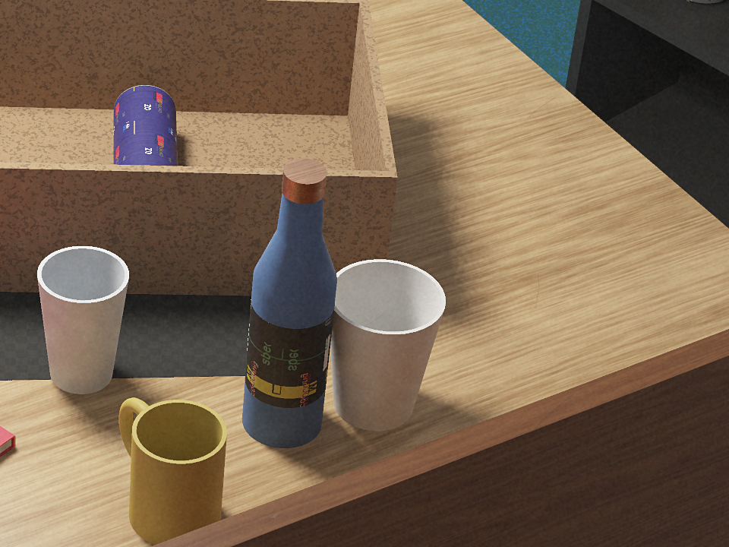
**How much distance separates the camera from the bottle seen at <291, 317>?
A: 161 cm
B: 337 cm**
A

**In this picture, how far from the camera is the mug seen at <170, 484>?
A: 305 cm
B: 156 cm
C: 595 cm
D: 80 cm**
B

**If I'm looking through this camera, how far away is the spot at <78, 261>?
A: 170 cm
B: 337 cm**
A

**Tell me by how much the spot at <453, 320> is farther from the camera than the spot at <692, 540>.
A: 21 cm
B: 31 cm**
B

